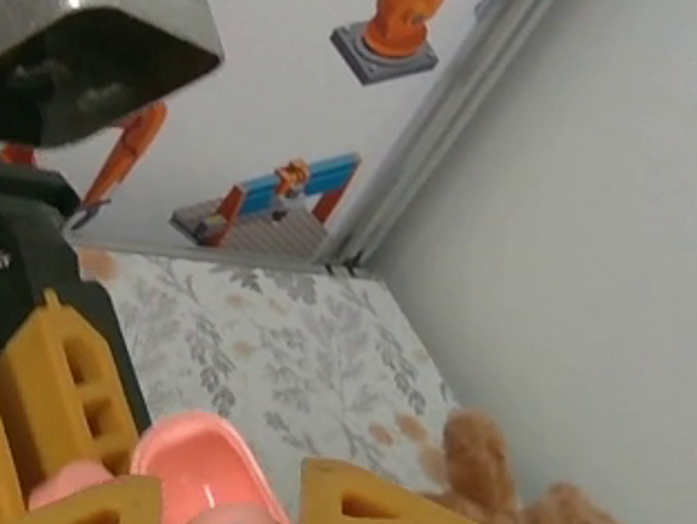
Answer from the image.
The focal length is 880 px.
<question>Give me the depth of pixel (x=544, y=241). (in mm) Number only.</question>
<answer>839</answer>
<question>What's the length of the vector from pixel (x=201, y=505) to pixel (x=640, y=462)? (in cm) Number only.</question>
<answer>65.2</answer>
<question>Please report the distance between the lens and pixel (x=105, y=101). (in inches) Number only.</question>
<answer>5.8</answer>
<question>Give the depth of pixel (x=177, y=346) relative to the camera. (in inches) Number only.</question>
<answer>27.4</answer>
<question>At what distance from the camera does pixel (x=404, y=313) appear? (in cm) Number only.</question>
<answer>96.4</answer>
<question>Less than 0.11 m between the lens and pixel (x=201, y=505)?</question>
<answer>No</answer>
